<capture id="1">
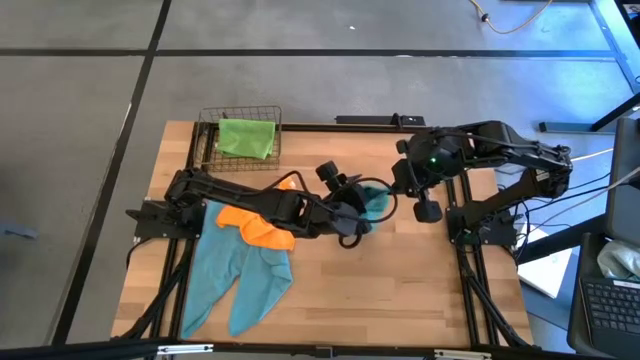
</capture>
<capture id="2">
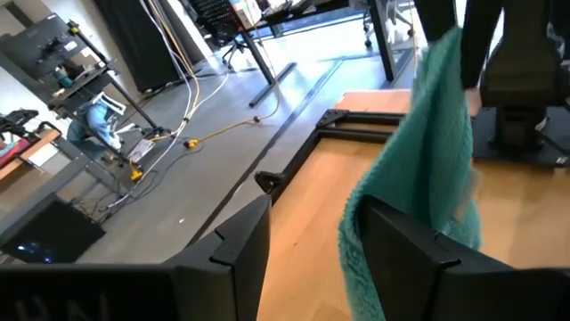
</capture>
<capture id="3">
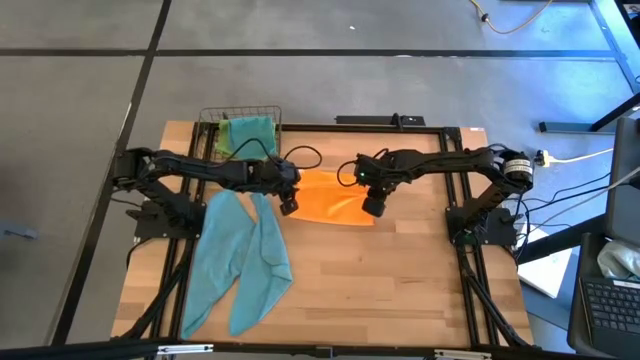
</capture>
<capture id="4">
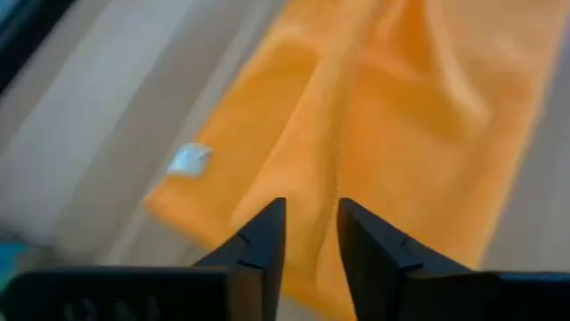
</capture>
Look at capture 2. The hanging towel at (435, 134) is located 5.2 centimetres from the end effector's fingertips.
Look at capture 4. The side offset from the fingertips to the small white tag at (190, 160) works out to 7.4 centimetres left.
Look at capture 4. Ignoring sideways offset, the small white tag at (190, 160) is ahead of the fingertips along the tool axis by 8.1 centimetres.
